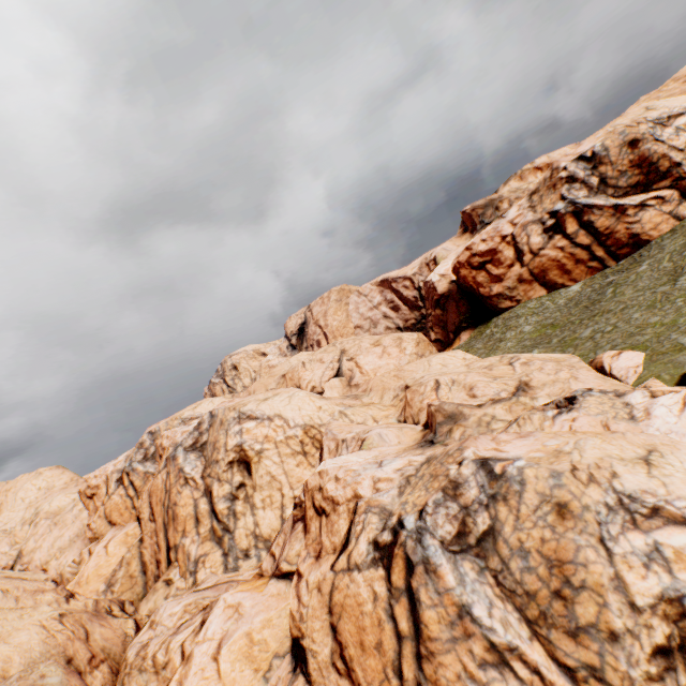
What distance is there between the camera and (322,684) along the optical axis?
1060cm

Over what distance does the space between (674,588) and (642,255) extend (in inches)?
1521

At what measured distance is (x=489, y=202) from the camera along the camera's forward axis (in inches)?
2518

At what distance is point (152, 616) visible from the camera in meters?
19.0

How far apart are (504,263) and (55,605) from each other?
52654 millimetres

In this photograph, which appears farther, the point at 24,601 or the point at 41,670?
the point at 24,601

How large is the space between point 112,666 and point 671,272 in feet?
146

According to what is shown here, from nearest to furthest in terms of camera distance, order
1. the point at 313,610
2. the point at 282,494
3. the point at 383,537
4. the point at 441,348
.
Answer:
the point at 383,537
the point at 313,610
the point at 282,494
the point at 441,348

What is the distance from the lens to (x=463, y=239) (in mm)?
68562

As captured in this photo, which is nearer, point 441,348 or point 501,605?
point 501,605

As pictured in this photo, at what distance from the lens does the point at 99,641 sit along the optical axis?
55.9 ft

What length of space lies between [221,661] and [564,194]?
51.1m

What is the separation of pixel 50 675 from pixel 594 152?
2329 inches

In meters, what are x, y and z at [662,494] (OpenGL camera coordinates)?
(7.38, -3.50, -7.91)

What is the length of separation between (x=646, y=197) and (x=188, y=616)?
5298cm

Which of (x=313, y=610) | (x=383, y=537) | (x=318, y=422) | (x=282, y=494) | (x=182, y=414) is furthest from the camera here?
(x=182, y=414)

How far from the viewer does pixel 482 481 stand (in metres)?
10.1

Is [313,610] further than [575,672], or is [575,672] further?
[313,610]

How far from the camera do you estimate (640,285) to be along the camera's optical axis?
2931 centimetres

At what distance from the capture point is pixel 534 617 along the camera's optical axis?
7.91 meters

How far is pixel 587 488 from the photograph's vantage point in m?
8.34

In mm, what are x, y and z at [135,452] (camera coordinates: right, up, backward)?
(-25718, -13623, -42531)

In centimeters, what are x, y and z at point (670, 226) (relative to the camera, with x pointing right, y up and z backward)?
(3344, 1188, -3503)
